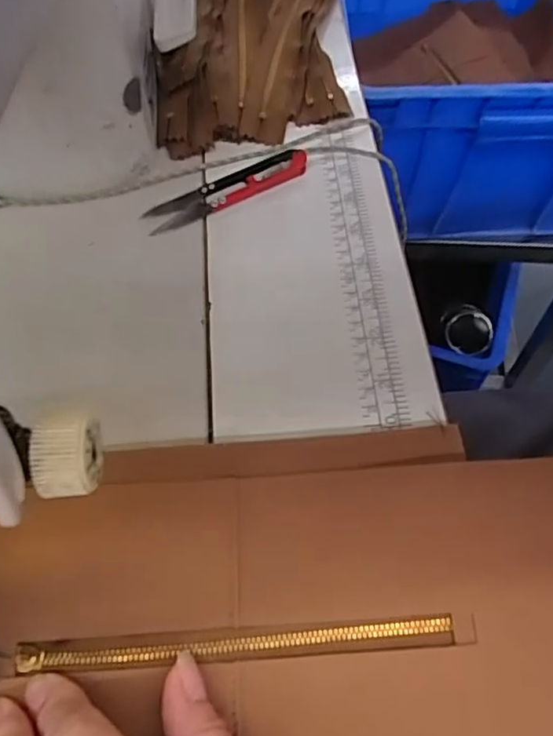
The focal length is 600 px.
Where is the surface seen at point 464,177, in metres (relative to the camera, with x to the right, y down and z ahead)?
(0.191, -0.193, 0.603)

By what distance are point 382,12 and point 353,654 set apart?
0.990 m

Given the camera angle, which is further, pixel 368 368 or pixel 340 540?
pixel 368 368

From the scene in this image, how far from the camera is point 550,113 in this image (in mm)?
545

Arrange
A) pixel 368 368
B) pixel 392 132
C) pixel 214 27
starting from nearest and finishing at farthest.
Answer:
pixel 368 368 < pixel 214 27 < pixel 392 132

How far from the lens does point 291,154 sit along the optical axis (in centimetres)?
37.1

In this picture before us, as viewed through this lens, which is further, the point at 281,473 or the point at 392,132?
the point at 392,132

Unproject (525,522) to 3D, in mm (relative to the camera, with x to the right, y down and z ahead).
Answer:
(103, 64, 245)

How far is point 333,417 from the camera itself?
0.938 ft

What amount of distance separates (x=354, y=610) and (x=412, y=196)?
48.9 cm

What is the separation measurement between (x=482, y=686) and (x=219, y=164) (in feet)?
1.029

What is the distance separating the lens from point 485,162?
58.6 cm

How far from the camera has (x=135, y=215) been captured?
0.356 m

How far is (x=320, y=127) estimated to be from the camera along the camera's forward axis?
391mm

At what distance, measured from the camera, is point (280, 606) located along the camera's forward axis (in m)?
0.235

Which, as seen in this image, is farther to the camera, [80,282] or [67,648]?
[80,282]

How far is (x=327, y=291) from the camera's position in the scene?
325 millimetres

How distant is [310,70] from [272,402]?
25.9cm

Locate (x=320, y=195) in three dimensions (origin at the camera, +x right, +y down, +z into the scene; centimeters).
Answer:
(2.7, -10.5, 36.3)

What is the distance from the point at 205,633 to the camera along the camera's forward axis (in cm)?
23.1

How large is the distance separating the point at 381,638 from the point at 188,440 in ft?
0.389

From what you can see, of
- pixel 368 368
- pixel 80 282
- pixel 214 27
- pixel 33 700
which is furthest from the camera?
pixel 214 27

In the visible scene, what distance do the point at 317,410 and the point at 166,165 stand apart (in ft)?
0.634
